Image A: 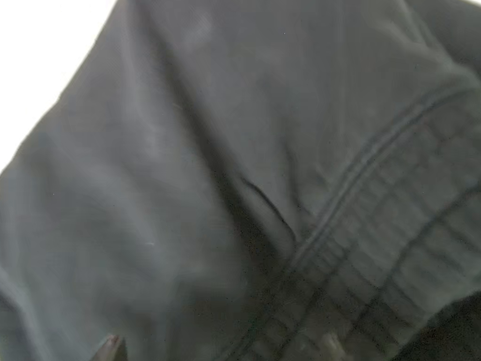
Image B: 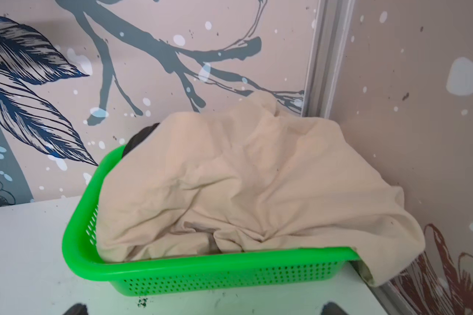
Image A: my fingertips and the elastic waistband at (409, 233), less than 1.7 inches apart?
No

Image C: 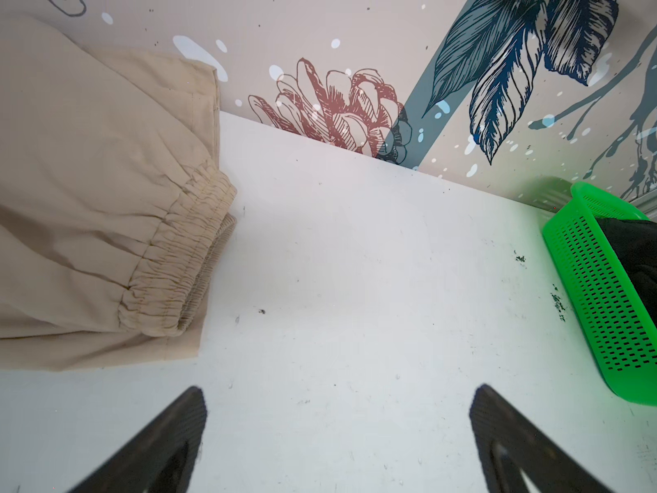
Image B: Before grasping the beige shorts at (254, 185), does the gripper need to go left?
No

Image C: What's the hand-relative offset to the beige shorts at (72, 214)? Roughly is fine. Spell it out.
Eight inches to the left; zero inches up; five inches forward

